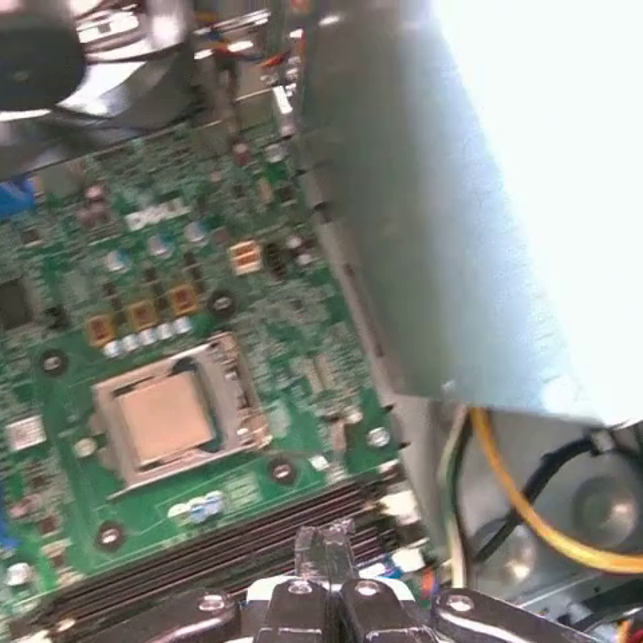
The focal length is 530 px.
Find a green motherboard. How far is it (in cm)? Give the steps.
Position in the image: (170, 389)
Opposite edges: (24, 212), (154, 558)
Size in pixels = sqrt((154 - 24)**2 + (558 - 212)**2) = 370 px
Actual size ~ 15.6 cm
Depth = focal length * actual size / size in pixels = 530 * 15.6 / 370 = 22.3 cm
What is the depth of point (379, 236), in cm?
18.2
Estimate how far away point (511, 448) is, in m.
0.240
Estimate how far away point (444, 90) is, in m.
0.104
